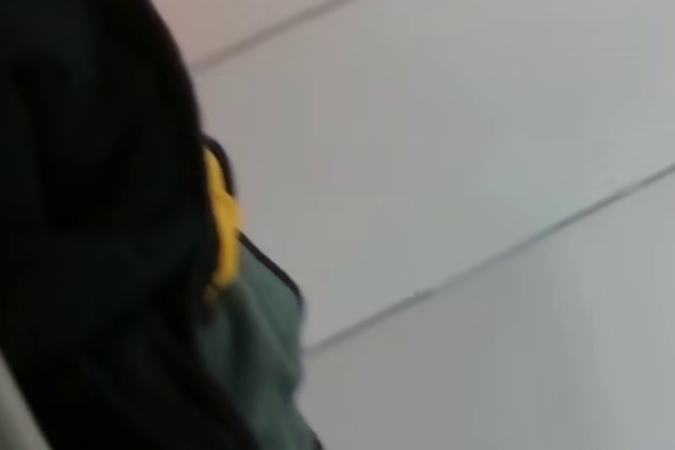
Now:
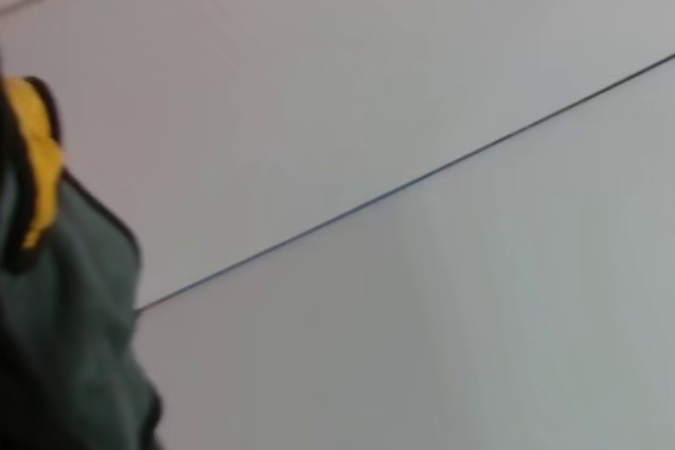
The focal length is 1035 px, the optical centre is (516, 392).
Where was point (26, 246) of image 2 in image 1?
[206, 298]
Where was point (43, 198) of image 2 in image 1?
[225, 251]
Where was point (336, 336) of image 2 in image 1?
[474, 383]
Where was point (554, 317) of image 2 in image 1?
out of view
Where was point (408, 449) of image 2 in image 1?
out of view
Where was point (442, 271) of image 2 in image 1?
[578, 316]
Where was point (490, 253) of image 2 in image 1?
[626, 296]
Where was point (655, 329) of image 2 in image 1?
out of view
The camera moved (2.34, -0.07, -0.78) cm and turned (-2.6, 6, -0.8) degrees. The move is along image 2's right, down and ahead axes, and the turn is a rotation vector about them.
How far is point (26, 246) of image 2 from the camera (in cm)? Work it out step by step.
Match in image 1: (206, 298)
Lens distortion: small
With the camera's turn undone = (206, 298) rotated by (2.6, -6, 0.8) degrees = (83, 241)
Shift in x = 83 - 26 = 57 px
Pixels from centre = 83 - 516 = -433 px
Depth = (focal length × move right - pixels from centre × move ahead) / shift = (1035 × 2.34 - (-433) × (-0.78)) / 57 = (2421.9 - 337.74) / 57 = 2084.16 / 57 = 36.6 cm
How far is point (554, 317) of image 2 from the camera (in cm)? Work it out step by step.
Match in image 1: out of view, so can't triangulate
Depth by eye ≈ 85.2 cm
